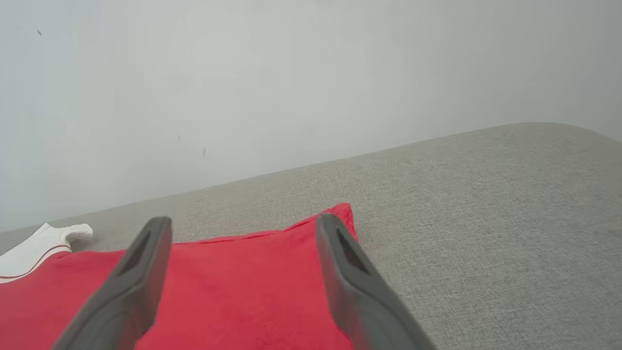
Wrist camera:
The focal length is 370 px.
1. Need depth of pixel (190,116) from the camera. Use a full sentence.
Measured from the camera, pixel (190,116) is 58.4 centimetres away.
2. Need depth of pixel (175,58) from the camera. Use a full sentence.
Measured from the camera, pixel (175,58) is 54.9 centimetres away.
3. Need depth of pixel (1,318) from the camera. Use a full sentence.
Measured from the camera, pixel (1,318) is 25.2 centimetres away.
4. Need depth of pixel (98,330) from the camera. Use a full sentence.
Measured from the camera, pixel (98,330) is 6.2 centimetres away.
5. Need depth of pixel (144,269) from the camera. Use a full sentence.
Measured from the camera, pixel (144,269) is 8.0 centimetres away.
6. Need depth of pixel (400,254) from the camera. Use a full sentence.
Measured from the camera, pixel (400,254) is 27.1 centimetres away.
